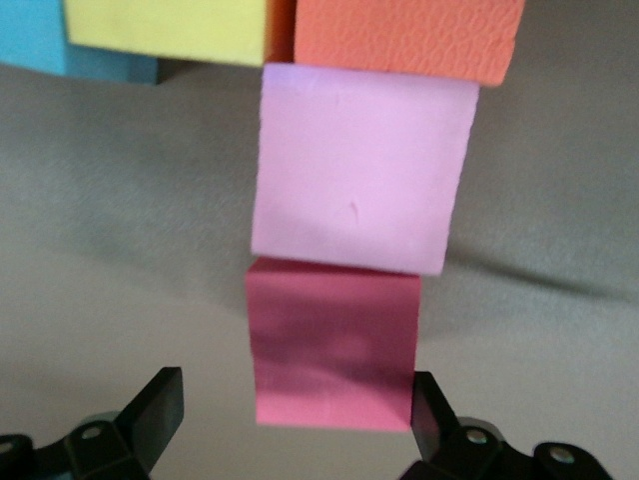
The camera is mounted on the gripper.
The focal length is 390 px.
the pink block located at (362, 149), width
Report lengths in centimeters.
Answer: 6.1 cm.
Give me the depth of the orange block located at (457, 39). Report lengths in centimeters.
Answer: 10.3 cm.
